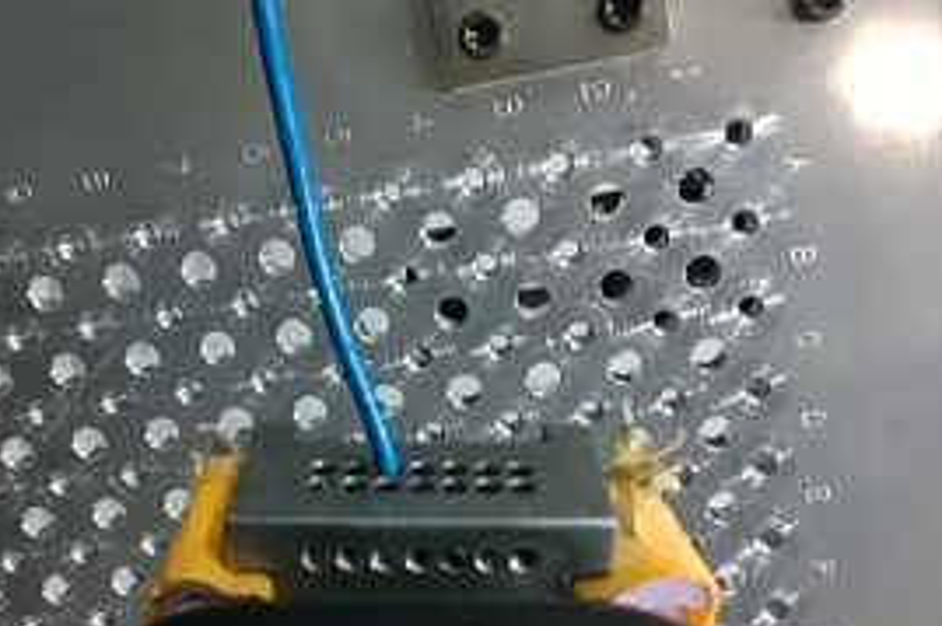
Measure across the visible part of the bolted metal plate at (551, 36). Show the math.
Actual size ≈ 5.6 cm
Opposite edges: (432, 45), (663, 45)
Apparent size = 663 - 432 = 231 px
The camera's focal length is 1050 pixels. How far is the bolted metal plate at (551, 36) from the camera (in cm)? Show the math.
Depth = focal length * actual size / apparent size = 1050 * 5.6 / 231 = 25.5 cm
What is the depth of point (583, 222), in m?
0.268
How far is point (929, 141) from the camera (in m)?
0.255
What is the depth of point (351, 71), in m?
0.263
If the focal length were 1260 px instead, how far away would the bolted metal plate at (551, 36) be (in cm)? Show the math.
Depth = focal length * actual size / apparent size = 1260 * 5.6 / 231 = 30.5 cm
